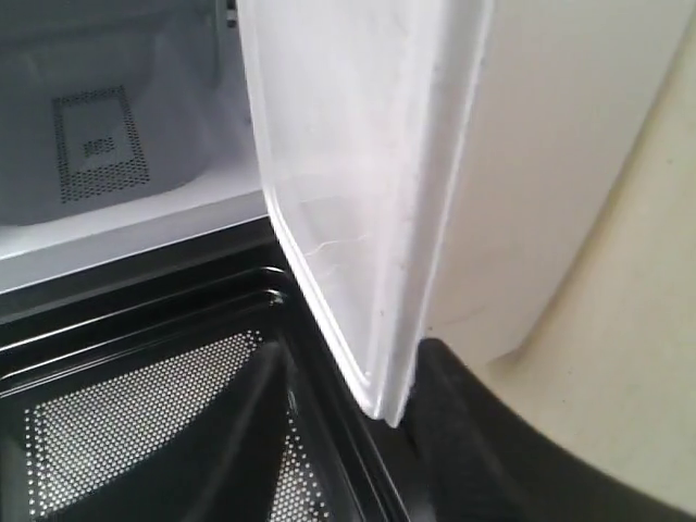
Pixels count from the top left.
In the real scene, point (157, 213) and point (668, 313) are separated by 0.25 metres, point to point.
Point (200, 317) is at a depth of 0.28 metres.
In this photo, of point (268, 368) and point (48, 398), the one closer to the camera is point (268, 368).
